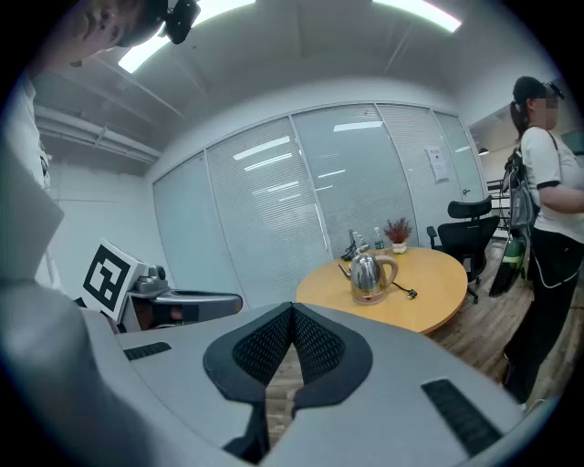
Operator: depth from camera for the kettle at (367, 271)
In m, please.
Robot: I'd estimate 0.506 m.
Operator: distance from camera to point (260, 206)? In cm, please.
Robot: I'd estimate 136.8 cm.
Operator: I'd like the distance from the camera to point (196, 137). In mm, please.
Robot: Estimated at 1354 mm.
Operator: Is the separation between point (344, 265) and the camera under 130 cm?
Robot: Yes.
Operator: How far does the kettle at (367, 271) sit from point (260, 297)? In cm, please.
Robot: They're about 126.8 cm apart.
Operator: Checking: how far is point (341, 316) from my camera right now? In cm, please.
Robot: It's 8.6 cm away.
